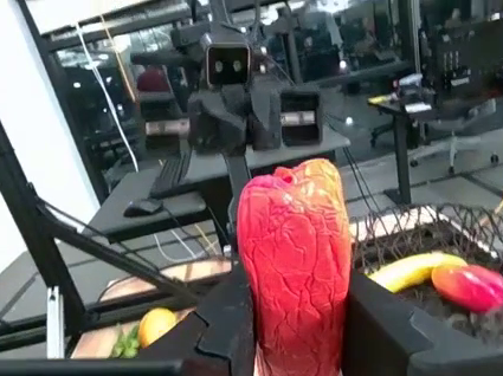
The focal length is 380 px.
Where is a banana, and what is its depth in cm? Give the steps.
Location: (410, 273)
Endpoints: (411, 256), (421, 284)
Span in pixels = √((421 - 411)² + (284 - 256)²) = 30 px
Physical span ≈ 4.6 cm
Distance from the camera = focal length × physical span / span in pixels = 380 × 4.6 / 30 = 58.3 cm
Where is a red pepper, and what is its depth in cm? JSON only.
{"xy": [291, 283], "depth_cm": 8.4}
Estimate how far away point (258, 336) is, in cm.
8.9
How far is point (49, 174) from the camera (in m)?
3.29
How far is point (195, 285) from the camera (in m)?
0.75
